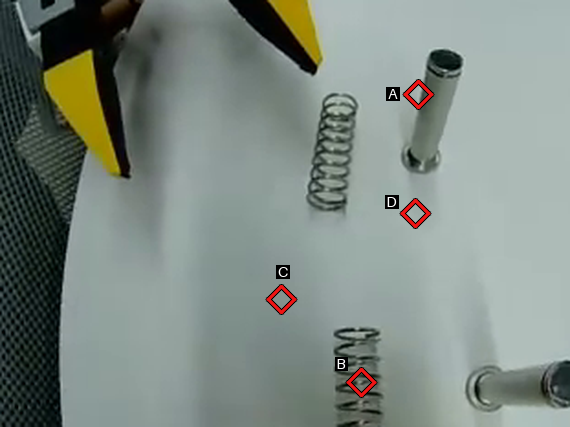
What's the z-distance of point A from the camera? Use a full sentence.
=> Point A is at a depth of 0.178 meters.
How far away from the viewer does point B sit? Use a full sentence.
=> The distance between the lens and point B is 0.124 meters.
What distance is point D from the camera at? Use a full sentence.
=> The estimated depth of point D from the camera is 0.149 meters.
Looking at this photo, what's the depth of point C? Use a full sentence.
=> In this image, the depth of point C is roughly 0.143 meters.
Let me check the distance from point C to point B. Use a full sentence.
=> Taking depth into account, point C and point B are 0.043 meters apart.
